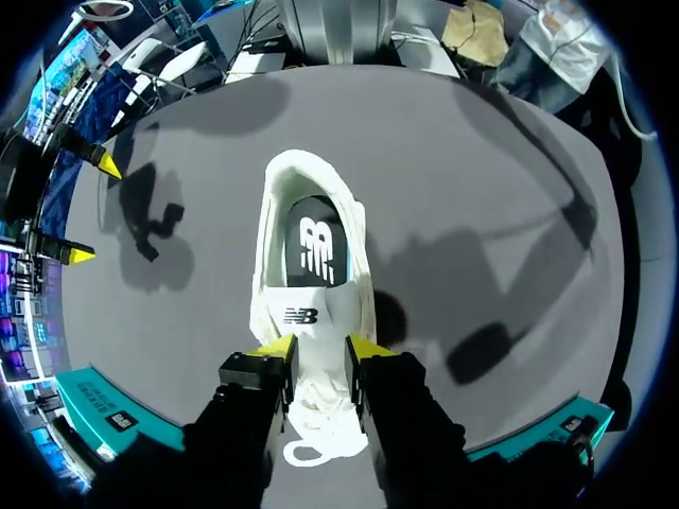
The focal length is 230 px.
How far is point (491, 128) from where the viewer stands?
0.799 feet

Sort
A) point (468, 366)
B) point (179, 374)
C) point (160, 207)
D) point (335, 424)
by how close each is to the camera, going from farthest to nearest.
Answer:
point (160, 207)
point (179, 374)
point (468, 366)
point (335, 424)

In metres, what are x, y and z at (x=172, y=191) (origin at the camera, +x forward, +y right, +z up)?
(0.271, -0.244, 0.096)

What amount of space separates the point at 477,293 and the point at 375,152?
0.211 m

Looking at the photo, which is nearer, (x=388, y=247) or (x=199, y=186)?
(x=388, y=247)

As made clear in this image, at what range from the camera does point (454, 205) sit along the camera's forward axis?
0.237 metres

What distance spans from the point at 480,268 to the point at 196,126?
0.469m

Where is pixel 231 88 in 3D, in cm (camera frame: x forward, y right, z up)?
(28.7, -17.7, 29.2)

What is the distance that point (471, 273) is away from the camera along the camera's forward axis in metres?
0.226

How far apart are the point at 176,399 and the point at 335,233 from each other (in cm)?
34.8

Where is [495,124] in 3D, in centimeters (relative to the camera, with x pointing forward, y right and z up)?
(24.4, 26.4, 20.9)

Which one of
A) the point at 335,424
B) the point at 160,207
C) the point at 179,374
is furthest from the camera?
the point at 160,207

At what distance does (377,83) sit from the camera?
0.265m

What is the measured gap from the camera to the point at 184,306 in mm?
247

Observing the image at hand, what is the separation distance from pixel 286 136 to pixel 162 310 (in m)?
0.301

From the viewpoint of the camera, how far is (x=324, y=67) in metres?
0.276

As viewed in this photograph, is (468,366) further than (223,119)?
No

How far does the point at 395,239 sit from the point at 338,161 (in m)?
0.113

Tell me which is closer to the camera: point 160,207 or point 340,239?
point 340,239

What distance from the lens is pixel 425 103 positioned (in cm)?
25.5

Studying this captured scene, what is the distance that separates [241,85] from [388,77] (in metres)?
0.249

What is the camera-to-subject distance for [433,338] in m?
0.221

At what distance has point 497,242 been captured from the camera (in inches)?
8.93
